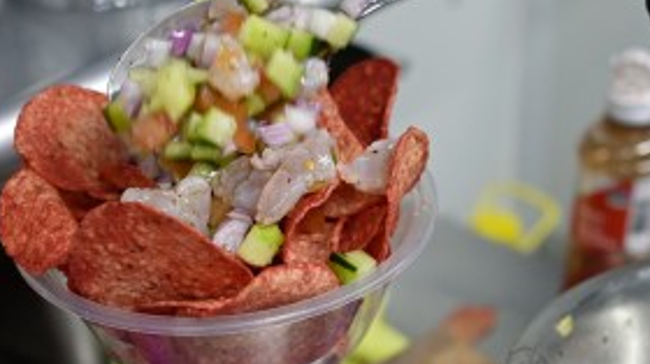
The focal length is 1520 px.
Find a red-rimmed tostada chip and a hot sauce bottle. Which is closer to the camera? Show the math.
Red-rimmed tostada chip: at (147, 260), depth ≈ 50.3 cm
Hot sauce bottle: at (620, 175), depth ≈ 89.7 cm
Compare the depths: 50.3 < 89.7
Closer: red-rimmed tostada chip
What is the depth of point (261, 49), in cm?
53.4
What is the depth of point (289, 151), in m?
0.52
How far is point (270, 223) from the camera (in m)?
0.52
